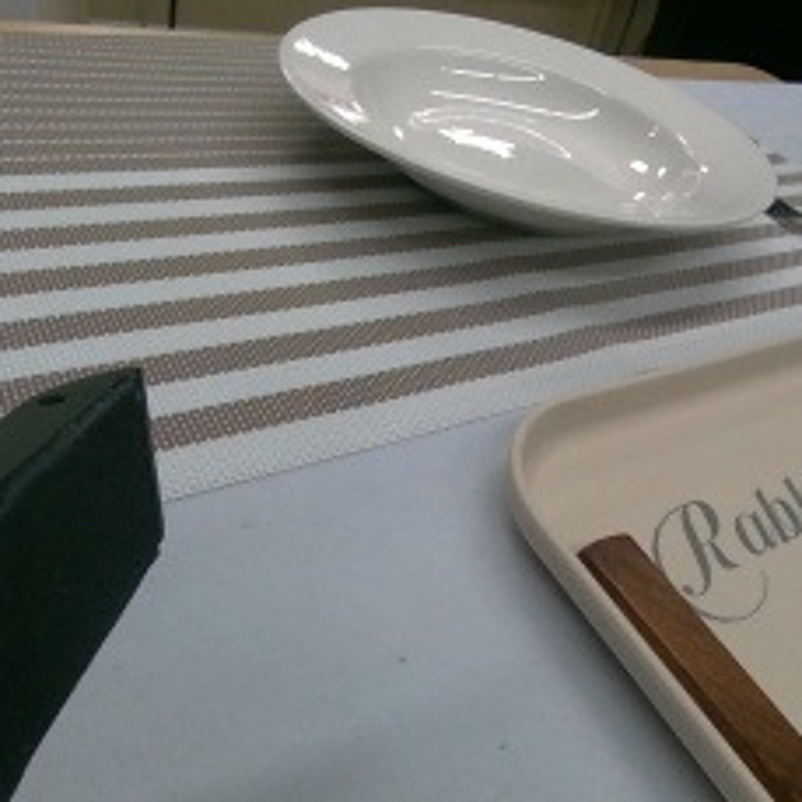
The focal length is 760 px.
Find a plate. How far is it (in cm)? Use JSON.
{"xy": [520, 124], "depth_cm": 37.4}
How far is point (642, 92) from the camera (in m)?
0.386
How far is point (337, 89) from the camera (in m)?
0.303
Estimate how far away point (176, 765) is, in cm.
12.6
